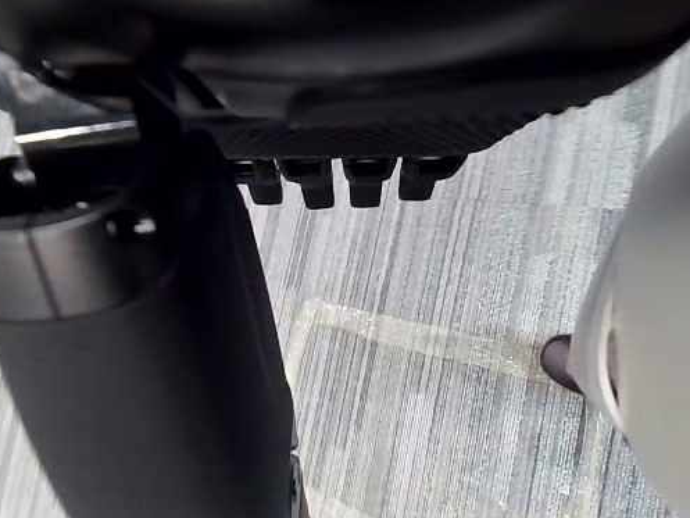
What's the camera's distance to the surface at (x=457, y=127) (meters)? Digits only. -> 0.068
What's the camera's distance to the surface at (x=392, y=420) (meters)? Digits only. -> 0.612
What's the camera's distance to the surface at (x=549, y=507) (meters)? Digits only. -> 0.527
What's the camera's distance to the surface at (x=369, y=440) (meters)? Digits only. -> 0.620
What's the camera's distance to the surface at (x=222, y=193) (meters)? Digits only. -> 0.059
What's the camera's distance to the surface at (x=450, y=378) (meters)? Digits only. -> 0.593
